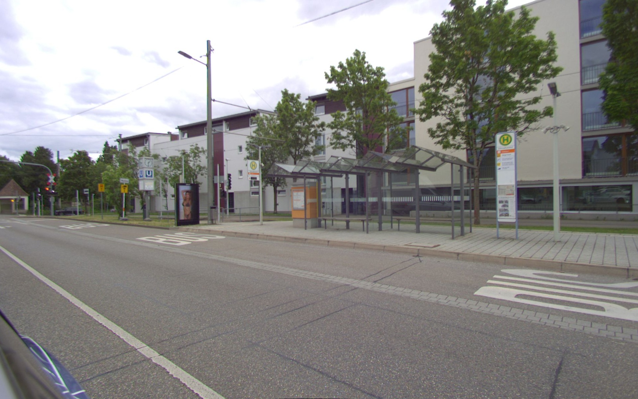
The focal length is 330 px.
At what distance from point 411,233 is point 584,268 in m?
5.57

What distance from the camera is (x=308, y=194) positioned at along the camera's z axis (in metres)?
14.3

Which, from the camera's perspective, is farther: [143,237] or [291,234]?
[143,237]

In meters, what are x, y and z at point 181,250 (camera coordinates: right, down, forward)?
(-4.37, 1.68, 10.96)

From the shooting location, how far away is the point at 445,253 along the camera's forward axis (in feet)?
26.5

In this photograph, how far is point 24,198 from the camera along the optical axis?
199 ft

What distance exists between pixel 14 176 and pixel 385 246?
79.8 meters

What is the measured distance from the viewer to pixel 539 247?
809 cm

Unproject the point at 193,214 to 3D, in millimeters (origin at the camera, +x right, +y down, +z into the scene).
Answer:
(-7114, 953, 19547)

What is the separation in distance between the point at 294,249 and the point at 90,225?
21783mm

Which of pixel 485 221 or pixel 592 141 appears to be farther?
pixel 592 141

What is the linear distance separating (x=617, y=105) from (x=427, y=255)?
1154 centimetres

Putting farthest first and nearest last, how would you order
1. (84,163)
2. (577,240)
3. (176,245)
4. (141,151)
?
1. (84,163)
2. (141,151)
3. (176,245)
4. (577,240)

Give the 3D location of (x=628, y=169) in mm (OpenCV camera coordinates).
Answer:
(17513, -1540, 18445)

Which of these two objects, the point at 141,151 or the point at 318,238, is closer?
the point at 318,238

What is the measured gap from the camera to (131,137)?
4873cm

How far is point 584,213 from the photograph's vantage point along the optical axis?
18653mm

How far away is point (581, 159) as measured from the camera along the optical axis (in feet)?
64.5

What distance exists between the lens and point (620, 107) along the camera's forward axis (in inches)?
518

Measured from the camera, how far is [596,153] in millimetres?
21357

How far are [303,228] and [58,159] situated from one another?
232 feet

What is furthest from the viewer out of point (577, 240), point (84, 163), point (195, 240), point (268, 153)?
point (84, 163)

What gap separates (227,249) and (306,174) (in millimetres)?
4779
